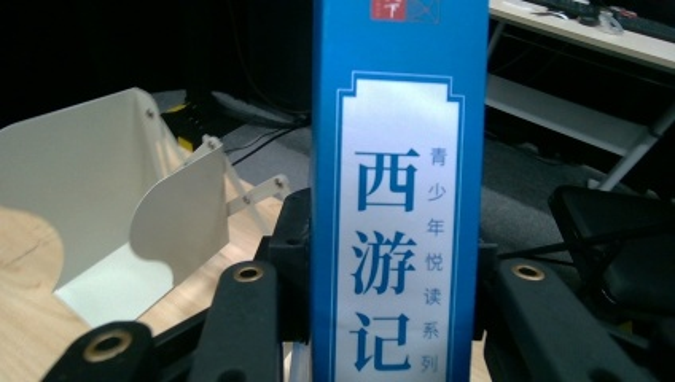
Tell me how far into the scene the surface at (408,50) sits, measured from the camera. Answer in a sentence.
The estimated depth of the surface at (408,50) from the camera is 2.5 in.

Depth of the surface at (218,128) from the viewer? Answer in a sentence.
In camera coordinates, the surface at (218,128) has a depth of 65.3 in.

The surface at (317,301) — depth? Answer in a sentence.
The distance between the lens and the surface at (317,301) is 2.6 in.

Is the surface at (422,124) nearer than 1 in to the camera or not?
no

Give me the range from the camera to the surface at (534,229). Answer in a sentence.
In this image, the depth of the surface at (534,229) is roughly 56.8 in.

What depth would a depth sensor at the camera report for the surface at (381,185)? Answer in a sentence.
The distance from the camera to the surface at (381,185) is 2.5 in.

